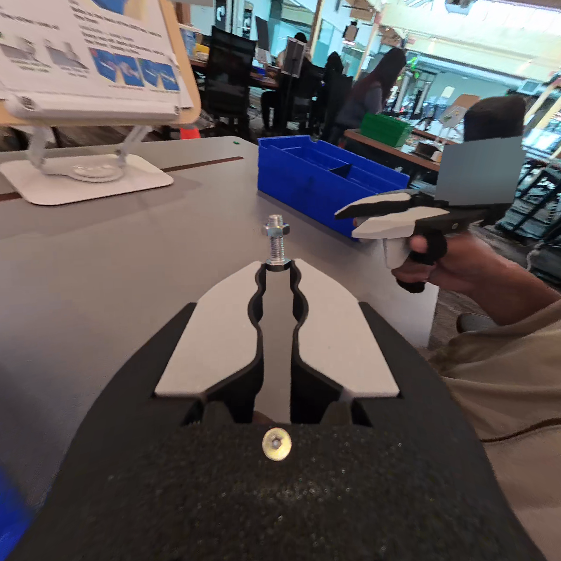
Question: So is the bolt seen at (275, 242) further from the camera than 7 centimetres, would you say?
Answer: yep

